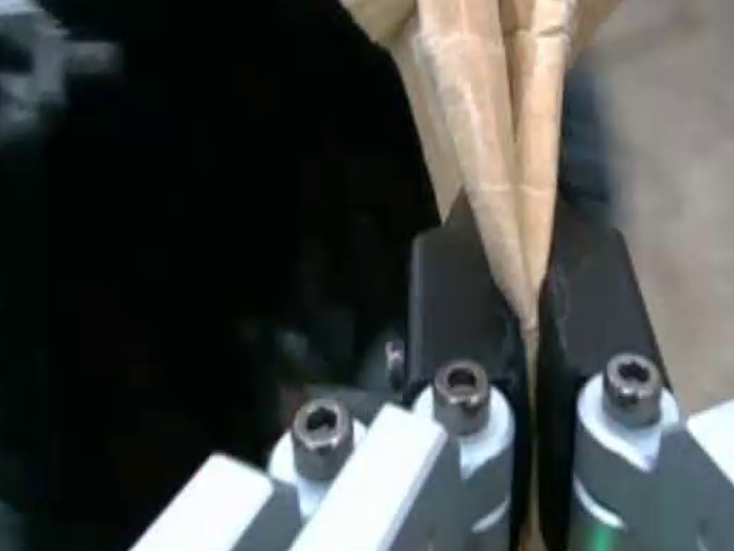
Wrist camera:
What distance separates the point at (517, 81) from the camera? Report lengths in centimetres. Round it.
12 cm

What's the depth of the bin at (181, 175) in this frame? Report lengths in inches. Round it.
15 in

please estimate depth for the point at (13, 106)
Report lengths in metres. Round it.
0.31 m

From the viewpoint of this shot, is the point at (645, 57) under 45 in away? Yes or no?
yes

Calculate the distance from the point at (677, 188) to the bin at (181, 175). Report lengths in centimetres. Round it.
52 cm

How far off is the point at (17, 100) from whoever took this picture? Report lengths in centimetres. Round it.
31 cm

